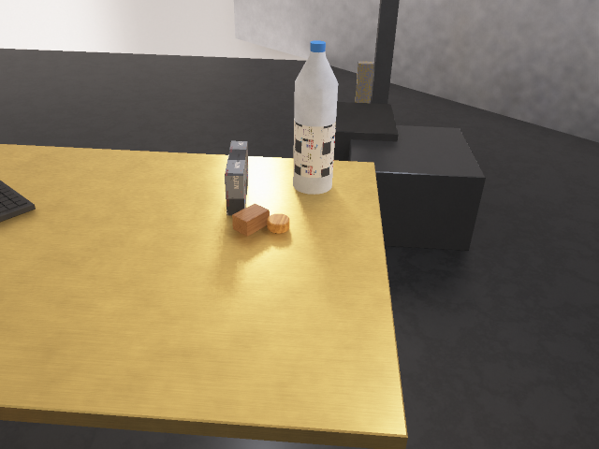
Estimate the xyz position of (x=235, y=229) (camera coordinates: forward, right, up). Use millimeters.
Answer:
(995, -123, -10)

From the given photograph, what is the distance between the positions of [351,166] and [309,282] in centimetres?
46.7

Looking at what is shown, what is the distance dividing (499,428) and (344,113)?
5.712 feet

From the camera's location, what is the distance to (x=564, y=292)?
7.222ft

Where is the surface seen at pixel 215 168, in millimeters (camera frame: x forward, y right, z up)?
(1228, -199, 132)

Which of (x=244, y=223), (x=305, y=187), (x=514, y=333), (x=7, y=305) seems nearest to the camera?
(x=7, y=305)

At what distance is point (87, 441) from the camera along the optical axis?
1543mm

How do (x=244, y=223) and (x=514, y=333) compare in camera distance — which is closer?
(x=244, y=223)

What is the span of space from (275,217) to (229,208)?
10.1cm

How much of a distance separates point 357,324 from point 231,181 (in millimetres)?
390

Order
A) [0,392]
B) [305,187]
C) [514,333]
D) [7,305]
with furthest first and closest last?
1. [514,333]
2. [305,187]
3. [7,305]
4. [0,392]

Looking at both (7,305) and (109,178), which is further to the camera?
(109,178)

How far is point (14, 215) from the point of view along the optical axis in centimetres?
102.0

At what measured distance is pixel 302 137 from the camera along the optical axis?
1069 millimetres

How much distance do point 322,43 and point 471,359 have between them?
4.365 ft

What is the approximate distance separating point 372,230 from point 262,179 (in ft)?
1.026

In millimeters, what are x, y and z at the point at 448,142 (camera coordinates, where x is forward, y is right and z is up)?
(2573, 743, 407)

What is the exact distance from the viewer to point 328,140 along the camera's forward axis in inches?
42.30

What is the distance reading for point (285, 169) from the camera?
1.232 m

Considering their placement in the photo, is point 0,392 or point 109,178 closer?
point 0,392

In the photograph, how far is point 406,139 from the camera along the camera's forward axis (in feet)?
8.505

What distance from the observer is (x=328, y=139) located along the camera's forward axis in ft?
3.527

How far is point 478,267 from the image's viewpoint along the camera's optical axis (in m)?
2.344
